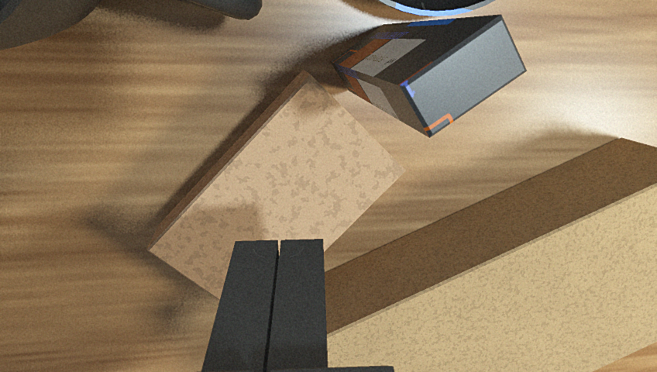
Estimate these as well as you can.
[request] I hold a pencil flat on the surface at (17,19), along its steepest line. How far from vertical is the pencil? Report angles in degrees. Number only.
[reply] 0
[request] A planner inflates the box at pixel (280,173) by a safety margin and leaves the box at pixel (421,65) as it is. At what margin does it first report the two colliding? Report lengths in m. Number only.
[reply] 0.006
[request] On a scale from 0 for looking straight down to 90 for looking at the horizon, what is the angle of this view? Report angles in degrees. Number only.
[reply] 21
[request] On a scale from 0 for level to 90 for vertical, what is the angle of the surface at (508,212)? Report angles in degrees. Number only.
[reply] 90
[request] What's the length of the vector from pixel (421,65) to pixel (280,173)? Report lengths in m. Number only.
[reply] 0.073
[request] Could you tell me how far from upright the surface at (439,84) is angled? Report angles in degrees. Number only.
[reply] 90
